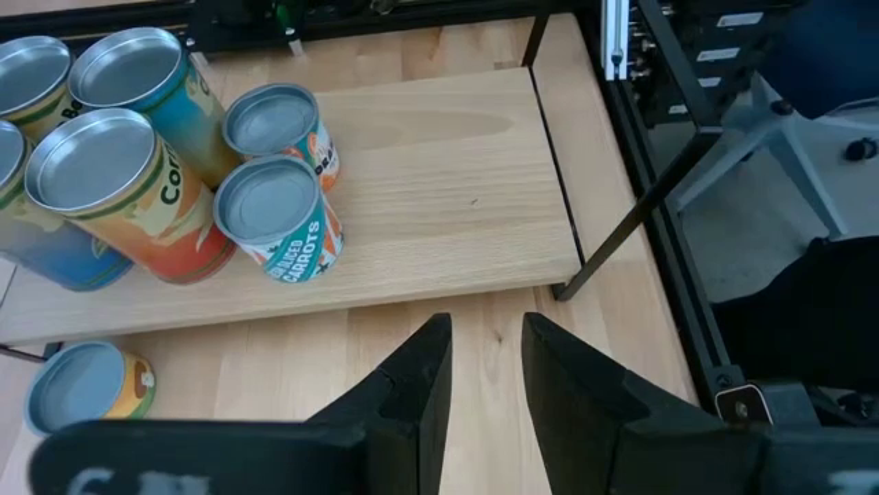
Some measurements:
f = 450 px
the orange can at x=107, y=176 left-right relation to gripper = left
the grey-topped can at x=272, y=124 left-right relation to gripper = left
the grey-topped can at x=272, y=124 offset from the jaw tips along pointing direction = 8 in
Fingers up or down in cam image for the orange can at x=107, y=176 = up
